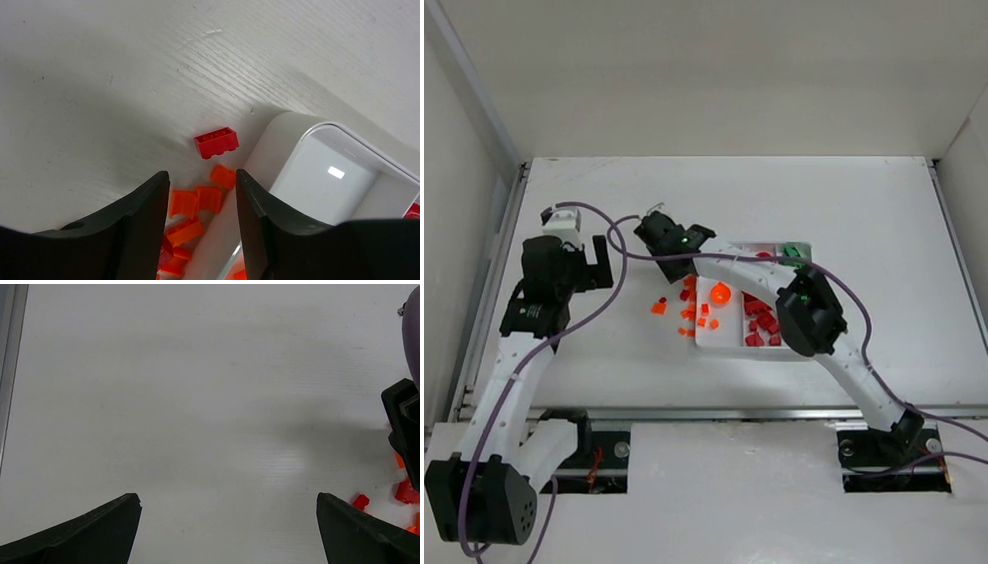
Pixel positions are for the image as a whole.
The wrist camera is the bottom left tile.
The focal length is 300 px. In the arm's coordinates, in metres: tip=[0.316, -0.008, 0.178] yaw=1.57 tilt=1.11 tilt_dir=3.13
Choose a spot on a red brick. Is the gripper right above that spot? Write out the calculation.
Red brick: at (360, 501)
Where the gripper would land: (229, 517)
Gap right in the picture ≈ 0.139 m
Gap up in the picture ≈ 0.015 m
Picture right, in the arm's axes = (cos(yaw), sin(yaw)) = (cos(1.57), sin(1.57)) = (0.001, 1.000)
Picture up, in the arm's axes = (-sin(yaw), cos(yaw)) = (-1.000, 0.001)
Move = gap right × picture right + gap up × picture up = 0.139 × (0.001, 1.000) + 0.015 × (-1.000, 0.001) = (-0.015, 0.139) m
Target = tip + move = (0.316, -0.008) + (-0.015, 0.139) = (0.301, 0.131) m
Length of the move = √((-0.015)² + 0.139²) = 0.140 m
Lined up (within 0.02 m)? 0.140 ≥ 0.02, so no
